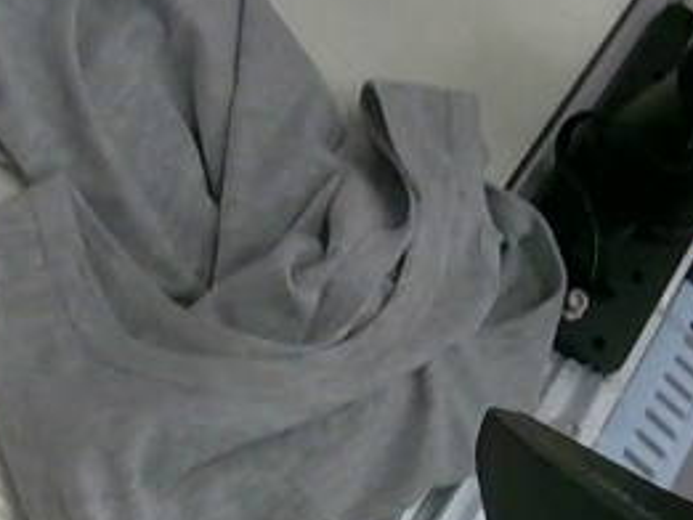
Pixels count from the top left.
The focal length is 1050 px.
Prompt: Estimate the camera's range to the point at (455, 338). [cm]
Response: 37.3 cm

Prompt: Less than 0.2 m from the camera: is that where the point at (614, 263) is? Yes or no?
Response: no

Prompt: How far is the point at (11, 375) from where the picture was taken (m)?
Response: 0.359 m

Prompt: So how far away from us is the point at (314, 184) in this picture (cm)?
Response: 40.3 cm

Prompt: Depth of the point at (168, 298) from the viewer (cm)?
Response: 38.1 cm

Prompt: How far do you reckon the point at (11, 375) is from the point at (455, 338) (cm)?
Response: 15.7 cm

